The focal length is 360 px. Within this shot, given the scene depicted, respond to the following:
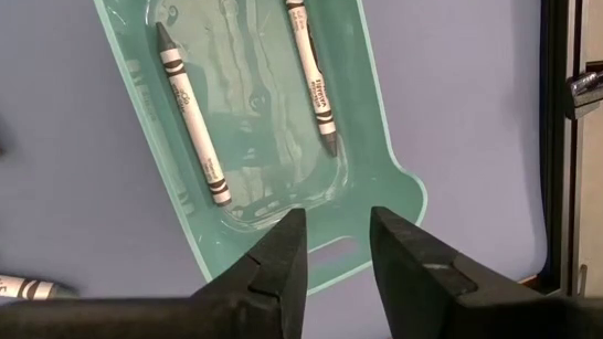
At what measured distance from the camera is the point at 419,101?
8.89 inches

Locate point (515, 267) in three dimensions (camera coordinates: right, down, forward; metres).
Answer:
(0.168, 0.077, 0.285)

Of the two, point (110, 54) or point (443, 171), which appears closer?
point (110, 54)

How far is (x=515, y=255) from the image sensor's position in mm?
282

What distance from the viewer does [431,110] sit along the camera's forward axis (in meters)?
0.230

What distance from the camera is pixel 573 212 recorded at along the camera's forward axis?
0.912ft

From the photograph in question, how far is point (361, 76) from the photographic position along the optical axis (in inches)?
7.05

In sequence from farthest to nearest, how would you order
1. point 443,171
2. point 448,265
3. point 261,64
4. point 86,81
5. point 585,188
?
point 585,188 → point 443,171 → point 261,64 → point 86,81 → point 448,265

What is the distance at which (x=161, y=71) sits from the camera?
0.555 ft

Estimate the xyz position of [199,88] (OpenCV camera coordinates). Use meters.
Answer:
(-0.050, -0.039, 0.177)

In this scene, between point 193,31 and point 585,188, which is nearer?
point 193,31

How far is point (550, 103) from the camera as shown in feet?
0.847

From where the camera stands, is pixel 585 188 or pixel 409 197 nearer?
pixel 409 197

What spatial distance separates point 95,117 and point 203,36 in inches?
2.46

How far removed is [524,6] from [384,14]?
0.109m

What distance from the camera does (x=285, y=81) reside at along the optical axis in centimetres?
19.2

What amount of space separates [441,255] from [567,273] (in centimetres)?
28.7

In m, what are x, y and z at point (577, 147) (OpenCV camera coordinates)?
(0.201, -0.016, 0.264)

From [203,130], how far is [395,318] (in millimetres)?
125

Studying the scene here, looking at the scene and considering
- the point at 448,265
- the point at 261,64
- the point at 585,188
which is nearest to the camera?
the point at 448,265

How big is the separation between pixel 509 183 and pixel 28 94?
29.6 cm

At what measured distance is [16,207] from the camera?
160 mm

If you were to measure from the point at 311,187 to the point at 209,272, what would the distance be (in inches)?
3.44
